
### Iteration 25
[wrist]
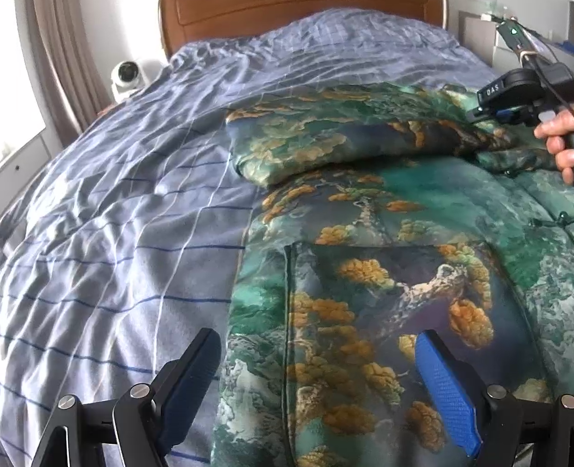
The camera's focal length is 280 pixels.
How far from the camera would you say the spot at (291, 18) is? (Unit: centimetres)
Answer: 138.7 centimetres or so.

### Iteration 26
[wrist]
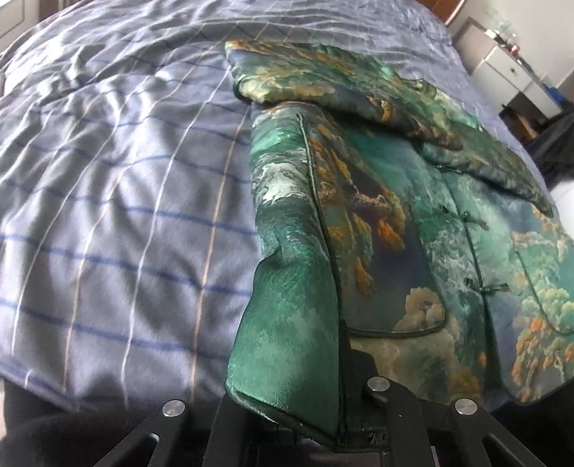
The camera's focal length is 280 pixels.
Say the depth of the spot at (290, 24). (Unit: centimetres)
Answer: 52.7 centimetres, roughly.
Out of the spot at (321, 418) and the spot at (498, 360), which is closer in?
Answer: The spot at (321, 418) is closer.
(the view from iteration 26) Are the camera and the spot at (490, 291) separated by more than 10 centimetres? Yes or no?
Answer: Yes.
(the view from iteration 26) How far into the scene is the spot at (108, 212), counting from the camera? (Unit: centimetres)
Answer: 19.3 centimetres, roughly.
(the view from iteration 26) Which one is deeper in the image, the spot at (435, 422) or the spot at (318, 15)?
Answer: The spot at (318, 15), I'd say.
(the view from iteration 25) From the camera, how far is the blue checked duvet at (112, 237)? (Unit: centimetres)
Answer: 27.8 centimetres from the camera.
